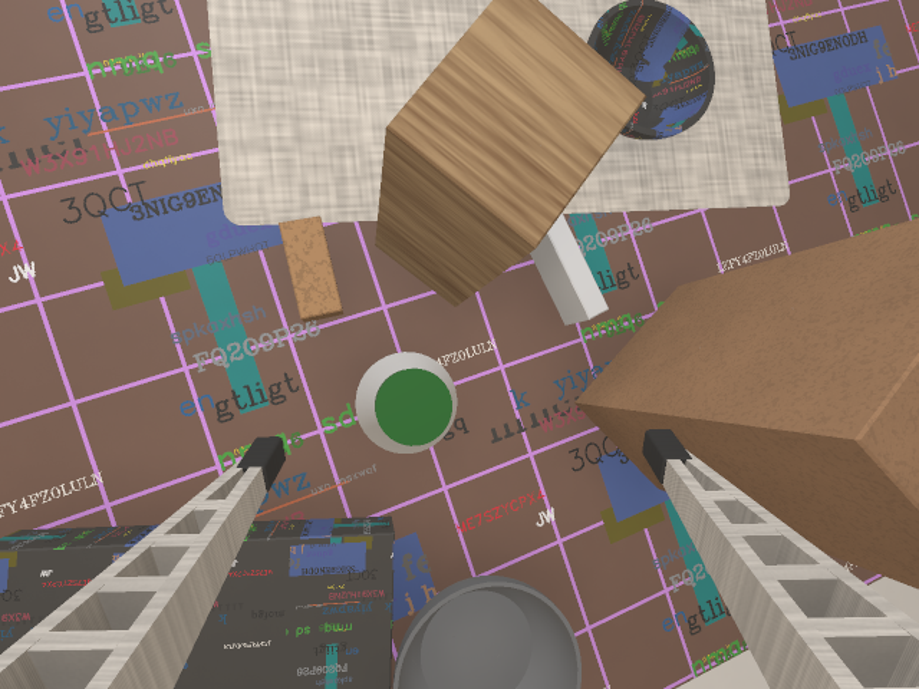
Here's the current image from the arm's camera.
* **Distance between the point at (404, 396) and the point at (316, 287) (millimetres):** 108
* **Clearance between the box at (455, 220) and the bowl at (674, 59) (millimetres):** 69
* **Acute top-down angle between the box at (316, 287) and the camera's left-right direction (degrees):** 76
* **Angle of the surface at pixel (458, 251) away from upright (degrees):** 0
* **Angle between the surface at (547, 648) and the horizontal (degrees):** 51
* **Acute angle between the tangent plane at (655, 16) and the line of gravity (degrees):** 14
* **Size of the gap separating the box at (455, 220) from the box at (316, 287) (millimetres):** 27
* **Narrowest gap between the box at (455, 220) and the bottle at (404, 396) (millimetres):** 41
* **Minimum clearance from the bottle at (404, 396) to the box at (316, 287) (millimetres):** 34
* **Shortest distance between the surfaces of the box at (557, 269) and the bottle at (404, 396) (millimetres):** 92
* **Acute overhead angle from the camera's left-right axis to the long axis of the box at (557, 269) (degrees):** 63
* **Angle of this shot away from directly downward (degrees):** 12
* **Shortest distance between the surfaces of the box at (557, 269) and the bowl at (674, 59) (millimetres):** 63
